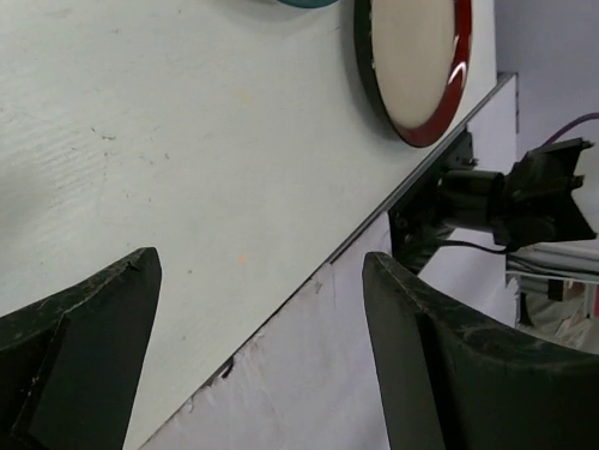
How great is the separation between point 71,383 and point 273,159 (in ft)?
0.735

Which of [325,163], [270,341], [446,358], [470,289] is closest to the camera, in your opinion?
[446,358]

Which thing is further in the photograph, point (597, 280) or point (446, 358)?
point (597, 280)

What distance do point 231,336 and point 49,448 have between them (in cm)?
21.5

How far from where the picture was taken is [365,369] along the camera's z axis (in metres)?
0.447

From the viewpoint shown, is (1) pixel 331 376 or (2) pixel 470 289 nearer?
(1) pixel 331 376

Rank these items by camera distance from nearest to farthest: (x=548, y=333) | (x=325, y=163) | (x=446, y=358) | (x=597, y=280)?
1. (x=446, y=358)
2. (x=325, y=163)
3. (x=597, y=280)
4. (x=548, y=333)

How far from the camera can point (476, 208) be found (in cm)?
46.8

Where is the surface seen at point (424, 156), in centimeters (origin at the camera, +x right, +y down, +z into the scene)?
(12.6, -6.9, 48.1)

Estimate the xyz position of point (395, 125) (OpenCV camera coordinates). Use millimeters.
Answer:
(78, -81, 382)

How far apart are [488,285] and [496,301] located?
7.5 centimetres

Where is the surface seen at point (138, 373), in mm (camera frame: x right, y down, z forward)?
(-45, 42, 131)

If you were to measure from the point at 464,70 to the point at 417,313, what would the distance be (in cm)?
44.3

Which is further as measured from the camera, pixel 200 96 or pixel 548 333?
pixel 548 333

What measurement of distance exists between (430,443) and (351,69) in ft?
1.014

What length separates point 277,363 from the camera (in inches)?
13.08

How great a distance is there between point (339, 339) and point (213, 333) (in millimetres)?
147

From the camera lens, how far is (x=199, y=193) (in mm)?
254

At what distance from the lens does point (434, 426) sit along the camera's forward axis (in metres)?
0.085

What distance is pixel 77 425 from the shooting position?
0.091 m

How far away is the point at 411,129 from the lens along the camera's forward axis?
419 mm

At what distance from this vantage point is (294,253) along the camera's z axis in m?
0.330

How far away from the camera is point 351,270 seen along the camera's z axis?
395mm
